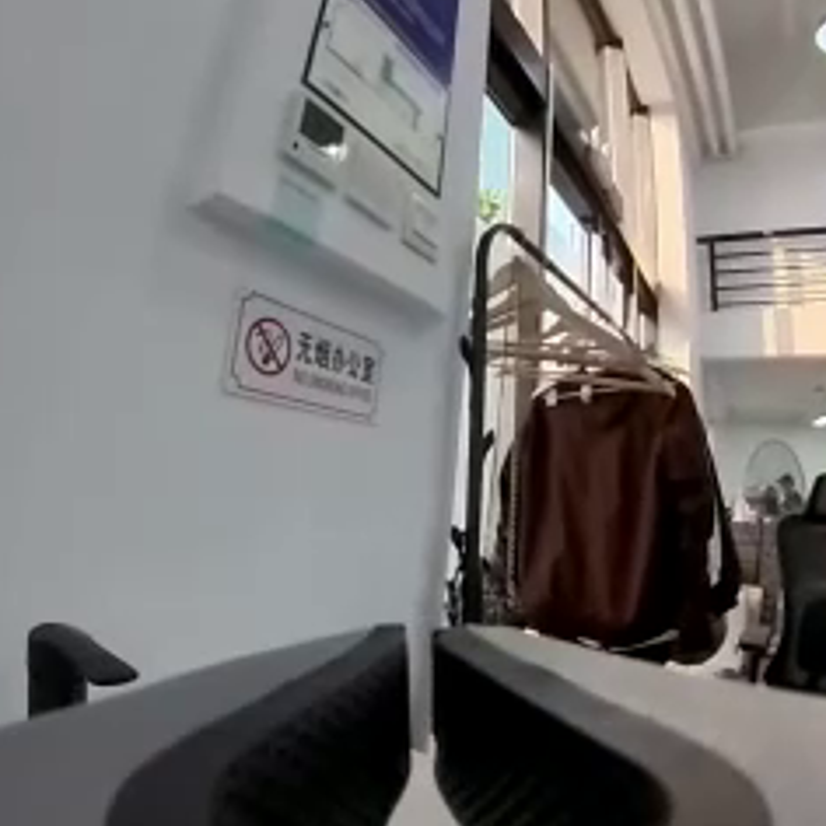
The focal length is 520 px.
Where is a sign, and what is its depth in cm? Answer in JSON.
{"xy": [306, 348], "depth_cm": 62.2}
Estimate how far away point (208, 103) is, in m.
0.503
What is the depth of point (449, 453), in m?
0.836
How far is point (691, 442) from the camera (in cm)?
117.7
